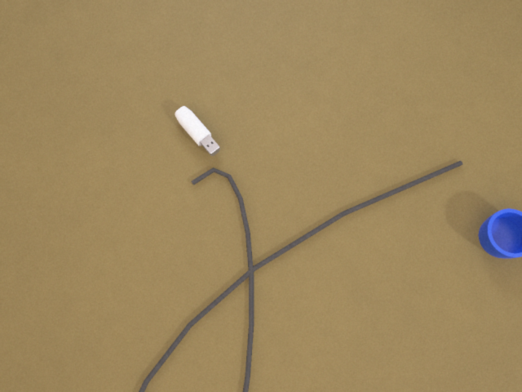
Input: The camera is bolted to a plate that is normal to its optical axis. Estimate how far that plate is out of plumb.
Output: 75°
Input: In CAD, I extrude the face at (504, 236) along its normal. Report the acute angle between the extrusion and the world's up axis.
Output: 0°
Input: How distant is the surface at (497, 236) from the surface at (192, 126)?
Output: 0.22 metres
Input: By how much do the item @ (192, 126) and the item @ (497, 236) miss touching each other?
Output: 0.18 metres
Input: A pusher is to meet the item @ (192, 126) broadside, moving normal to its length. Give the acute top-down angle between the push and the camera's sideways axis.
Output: 38°
